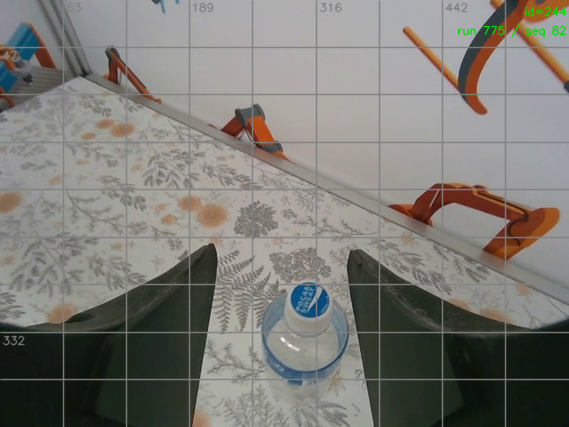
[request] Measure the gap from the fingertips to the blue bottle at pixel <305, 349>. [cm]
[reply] about 11.5 cm
